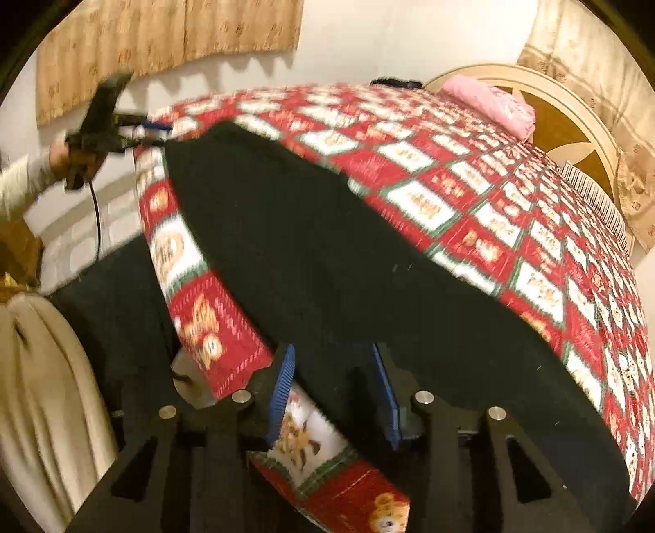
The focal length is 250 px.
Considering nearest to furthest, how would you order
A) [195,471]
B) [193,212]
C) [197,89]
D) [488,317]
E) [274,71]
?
1. [195,471]
2. [488,317]
3. [193,212]
4. [197,89]
5. [274,71]

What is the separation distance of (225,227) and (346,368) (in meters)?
0.15

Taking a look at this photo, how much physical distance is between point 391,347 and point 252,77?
1706 millimetres

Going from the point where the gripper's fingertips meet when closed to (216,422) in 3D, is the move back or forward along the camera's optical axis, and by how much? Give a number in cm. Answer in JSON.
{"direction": "back", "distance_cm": 6.7}

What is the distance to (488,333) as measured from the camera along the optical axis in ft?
0.52

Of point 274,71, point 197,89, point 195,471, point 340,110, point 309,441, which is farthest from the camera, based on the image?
point 274,71

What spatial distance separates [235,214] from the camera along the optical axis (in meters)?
0.21

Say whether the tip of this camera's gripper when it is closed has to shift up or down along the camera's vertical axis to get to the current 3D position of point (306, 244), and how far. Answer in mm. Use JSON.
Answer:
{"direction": "up", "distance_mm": 65}

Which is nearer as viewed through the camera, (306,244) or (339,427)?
(339,427)

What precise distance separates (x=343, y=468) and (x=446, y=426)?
7.9 centimetres

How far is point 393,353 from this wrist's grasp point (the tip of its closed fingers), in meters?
0.04

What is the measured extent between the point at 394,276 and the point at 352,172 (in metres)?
0.17

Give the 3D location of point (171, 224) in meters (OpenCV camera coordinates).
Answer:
(-0.151, -0.055, 0.201)

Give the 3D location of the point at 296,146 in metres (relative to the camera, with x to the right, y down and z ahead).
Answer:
(-0.047, -0.190, 0.316)

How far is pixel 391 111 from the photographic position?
52.7cm

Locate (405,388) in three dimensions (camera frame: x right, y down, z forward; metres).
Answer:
(0.027, 0.038, 0.082)

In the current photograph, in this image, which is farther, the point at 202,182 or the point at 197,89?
the point at 197,89

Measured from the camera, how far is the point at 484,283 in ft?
0.68

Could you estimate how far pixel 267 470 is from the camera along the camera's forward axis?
11.3 cm

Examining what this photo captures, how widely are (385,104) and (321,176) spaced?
538mm

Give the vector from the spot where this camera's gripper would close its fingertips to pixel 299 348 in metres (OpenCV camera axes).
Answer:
(-0.019, 0.003, 0.018)

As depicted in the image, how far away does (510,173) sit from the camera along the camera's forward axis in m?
0.47

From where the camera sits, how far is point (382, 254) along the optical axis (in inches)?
7.65

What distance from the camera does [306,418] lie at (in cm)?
12.5

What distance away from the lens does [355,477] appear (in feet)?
0.34

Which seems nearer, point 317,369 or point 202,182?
point 317,369

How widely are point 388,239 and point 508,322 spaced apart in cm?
12.5
